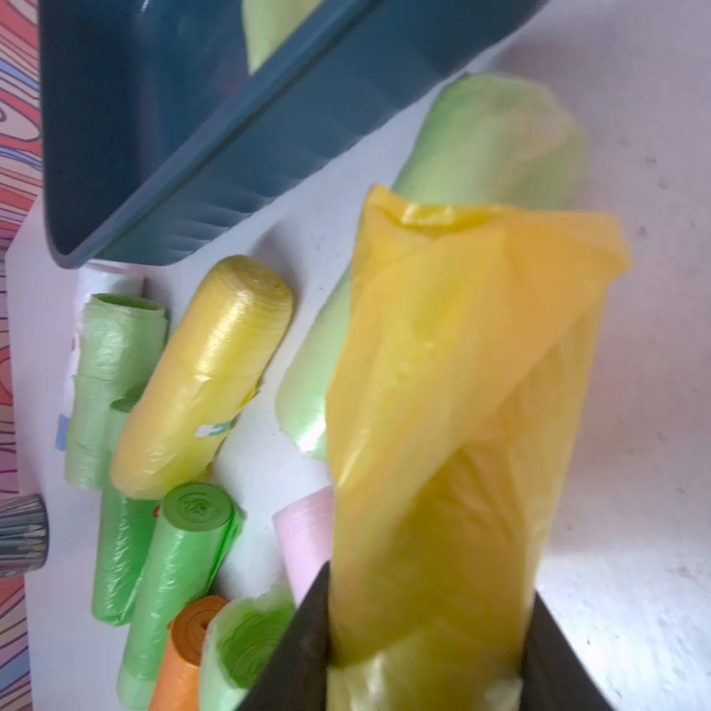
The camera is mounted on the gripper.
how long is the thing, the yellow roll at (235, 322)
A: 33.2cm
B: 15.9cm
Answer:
B
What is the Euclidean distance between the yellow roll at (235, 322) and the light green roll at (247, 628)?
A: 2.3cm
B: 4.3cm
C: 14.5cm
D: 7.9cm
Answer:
C
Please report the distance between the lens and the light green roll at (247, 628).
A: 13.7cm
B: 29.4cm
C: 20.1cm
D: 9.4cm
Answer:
C
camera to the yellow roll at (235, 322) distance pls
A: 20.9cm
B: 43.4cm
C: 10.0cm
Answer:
A
